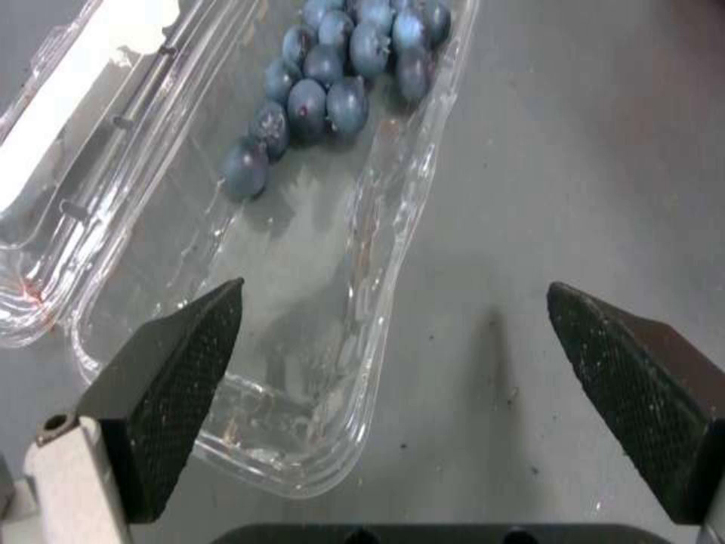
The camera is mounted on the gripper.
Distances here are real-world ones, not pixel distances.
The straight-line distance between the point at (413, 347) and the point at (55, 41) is 245 mm.
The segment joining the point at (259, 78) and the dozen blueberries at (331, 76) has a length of 50 mm.
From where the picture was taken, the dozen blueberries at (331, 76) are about 173 mm away.
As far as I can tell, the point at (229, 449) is 136 mm from the camera.
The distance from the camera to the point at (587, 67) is 199 mm.
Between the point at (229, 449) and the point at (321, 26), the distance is 151 mm.
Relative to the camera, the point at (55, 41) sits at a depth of 211 mm.
